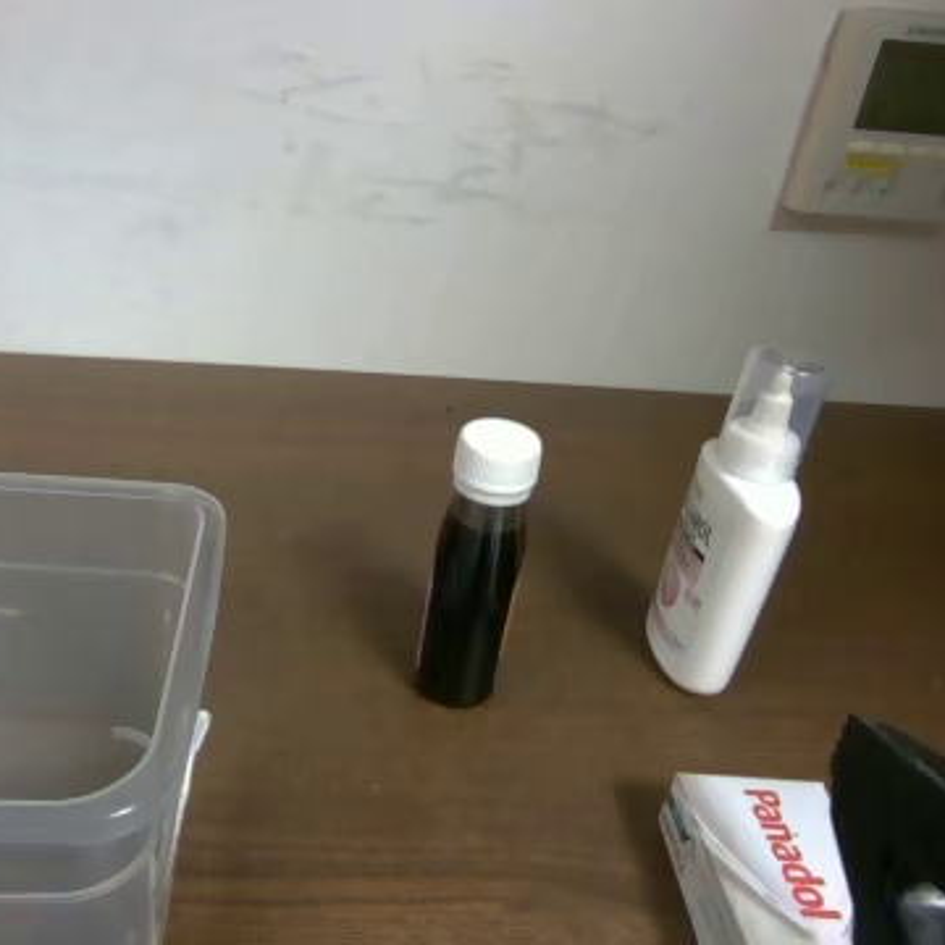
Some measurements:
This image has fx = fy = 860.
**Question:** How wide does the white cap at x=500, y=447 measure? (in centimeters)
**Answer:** 3.0

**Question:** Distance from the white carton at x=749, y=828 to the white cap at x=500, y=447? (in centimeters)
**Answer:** 14.5

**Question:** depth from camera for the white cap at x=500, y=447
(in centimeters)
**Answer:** 30.1

